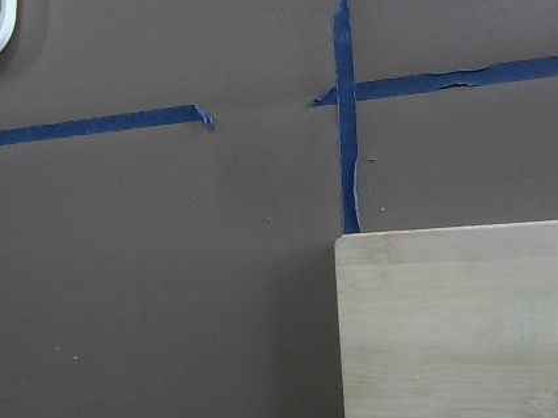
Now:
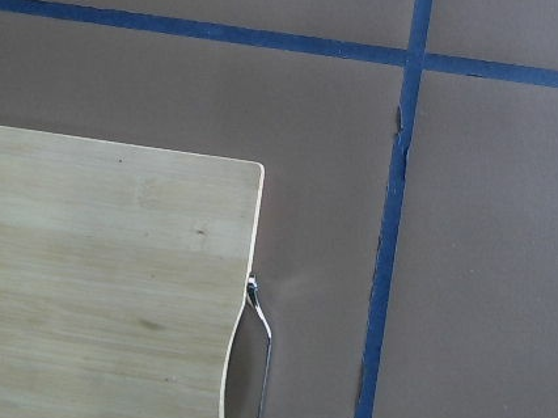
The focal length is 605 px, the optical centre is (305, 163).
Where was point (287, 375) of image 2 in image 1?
out of view
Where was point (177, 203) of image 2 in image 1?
out of view
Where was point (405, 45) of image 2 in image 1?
out of view
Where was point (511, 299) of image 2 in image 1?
out of view
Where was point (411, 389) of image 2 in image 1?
out of view
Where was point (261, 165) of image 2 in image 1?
out of view
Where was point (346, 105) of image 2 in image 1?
out of view
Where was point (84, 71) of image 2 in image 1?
out of view
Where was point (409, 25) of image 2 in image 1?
out of view
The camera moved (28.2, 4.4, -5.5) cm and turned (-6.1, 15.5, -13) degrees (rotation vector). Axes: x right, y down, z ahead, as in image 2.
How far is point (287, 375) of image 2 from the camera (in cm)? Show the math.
Match in image 1: out of view, so can't triangulate
Depth by eye ≈ 35.0 cm
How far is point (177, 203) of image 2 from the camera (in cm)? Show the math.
Match in image 1: out of view, so can't triangulate
Depth by eye ≈ 34.3 cm
